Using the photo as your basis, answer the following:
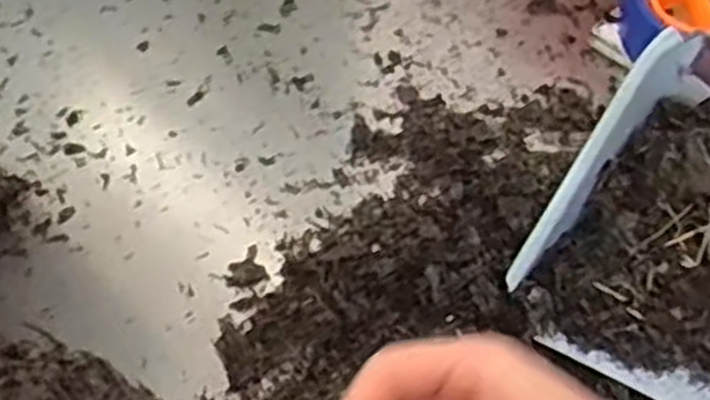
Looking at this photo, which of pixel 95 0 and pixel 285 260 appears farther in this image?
pixel 95 0

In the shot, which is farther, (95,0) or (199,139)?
(95,0)

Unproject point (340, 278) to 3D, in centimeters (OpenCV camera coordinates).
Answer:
(-1.1, 6.2, 70.5)

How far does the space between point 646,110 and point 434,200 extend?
19.2 centimetres

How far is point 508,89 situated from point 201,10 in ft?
1.072

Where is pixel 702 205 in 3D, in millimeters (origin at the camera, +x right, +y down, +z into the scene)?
(266, 4, 662)

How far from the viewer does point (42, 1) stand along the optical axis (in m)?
0.940

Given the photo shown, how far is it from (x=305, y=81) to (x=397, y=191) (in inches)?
6.40

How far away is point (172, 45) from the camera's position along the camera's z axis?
0.890 meters

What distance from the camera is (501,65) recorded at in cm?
86.9

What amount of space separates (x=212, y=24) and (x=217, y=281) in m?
0.314

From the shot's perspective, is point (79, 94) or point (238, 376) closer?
point (238, 376)

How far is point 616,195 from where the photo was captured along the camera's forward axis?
695 mm

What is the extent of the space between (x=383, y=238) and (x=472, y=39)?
27.3 centimetres

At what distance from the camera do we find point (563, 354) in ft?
2.119

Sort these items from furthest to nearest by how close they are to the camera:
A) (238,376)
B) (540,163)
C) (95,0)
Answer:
1. (95,0)
2. (540,163)
3. (238,376)

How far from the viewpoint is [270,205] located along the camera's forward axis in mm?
767

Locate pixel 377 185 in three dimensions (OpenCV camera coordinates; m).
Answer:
(0.020, -0.013, 0.771)

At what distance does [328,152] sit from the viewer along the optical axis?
0.803 meters

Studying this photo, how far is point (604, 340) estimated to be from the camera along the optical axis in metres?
0.644

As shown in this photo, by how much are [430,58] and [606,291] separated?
316 mm

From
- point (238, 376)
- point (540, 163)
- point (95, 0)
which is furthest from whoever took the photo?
point (95, 0)

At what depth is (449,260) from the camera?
700mm
